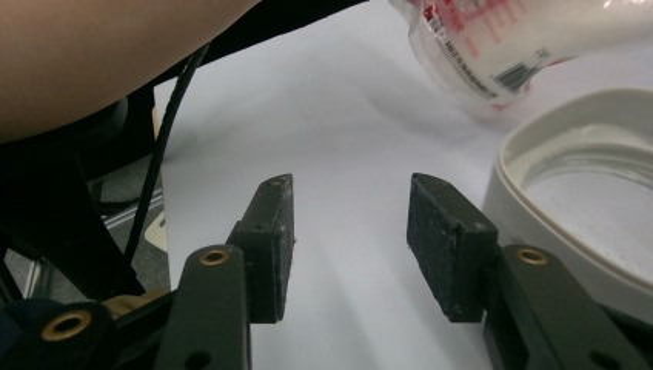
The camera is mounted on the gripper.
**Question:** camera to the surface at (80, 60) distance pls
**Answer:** Approx. 185 mm.

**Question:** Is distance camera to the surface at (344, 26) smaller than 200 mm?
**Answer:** No.

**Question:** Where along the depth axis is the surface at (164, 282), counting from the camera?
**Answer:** Approx. 993 mm.

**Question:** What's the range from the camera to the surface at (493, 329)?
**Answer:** Approx. 68 mm.

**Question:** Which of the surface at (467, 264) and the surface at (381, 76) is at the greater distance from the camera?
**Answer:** The surface at (381, 76).

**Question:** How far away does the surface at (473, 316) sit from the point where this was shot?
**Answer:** Approx. 76 mm.

